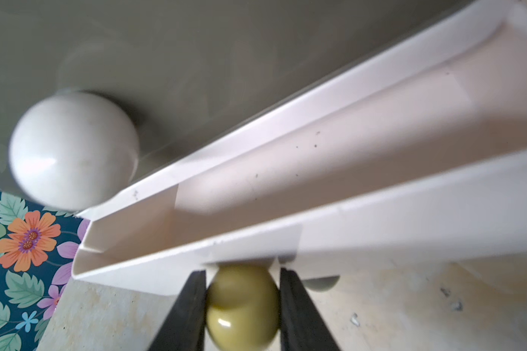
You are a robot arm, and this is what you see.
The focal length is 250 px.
**Question:** tool tip to the round yellow knob @ x=242, y=327, distance please
(1) 2 centimetres
(2) 3 centimetres
**Answer:** (1)

